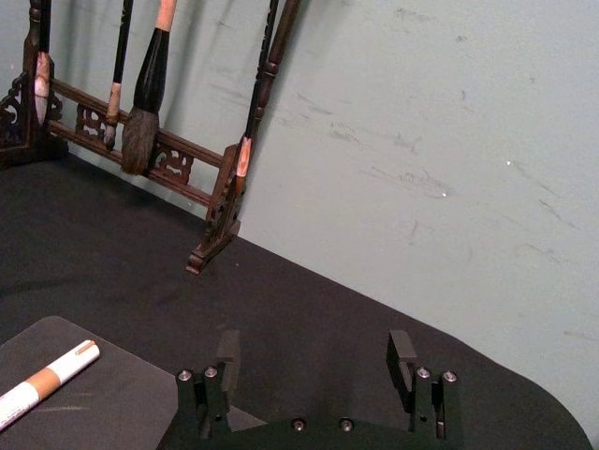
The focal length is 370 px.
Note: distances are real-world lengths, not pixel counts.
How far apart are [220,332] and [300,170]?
189 mm

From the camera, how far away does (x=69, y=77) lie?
0.45 m

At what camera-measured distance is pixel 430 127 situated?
1.150ft

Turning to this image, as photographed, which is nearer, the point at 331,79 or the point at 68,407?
the point at 68,407

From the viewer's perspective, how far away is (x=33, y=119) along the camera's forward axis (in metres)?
0.40

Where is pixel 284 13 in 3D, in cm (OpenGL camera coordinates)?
(-1.0, 17.4, -30.1)

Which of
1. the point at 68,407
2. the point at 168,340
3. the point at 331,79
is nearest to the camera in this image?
the point at 68,407

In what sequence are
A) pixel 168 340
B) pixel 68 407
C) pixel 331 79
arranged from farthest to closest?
pixel 331 79 > pixel 168 340 > pixel 68 407

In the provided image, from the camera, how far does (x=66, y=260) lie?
323 mm

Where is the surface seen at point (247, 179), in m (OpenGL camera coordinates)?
(-0.057, 0.053, -0.424)

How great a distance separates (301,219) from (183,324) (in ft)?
0.58

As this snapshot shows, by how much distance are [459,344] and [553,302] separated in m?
0.10

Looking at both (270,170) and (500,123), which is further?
(270,170)

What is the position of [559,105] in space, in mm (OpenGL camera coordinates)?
(226, 103, -315)

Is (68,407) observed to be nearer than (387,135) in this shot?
Yes

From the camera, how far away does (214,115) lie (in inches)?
16.16

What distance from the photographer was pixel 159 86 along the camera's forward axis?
0.34 metres

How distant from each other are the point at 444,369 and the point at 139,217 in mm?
363

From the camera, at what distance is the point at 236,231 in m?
0.44

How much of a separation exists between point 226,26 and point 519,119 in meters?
0.30

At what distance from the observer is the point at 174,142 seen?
37.4cm

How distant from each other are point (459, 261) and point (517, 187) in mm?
91

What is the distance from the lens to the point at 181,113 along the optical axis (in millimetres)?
421
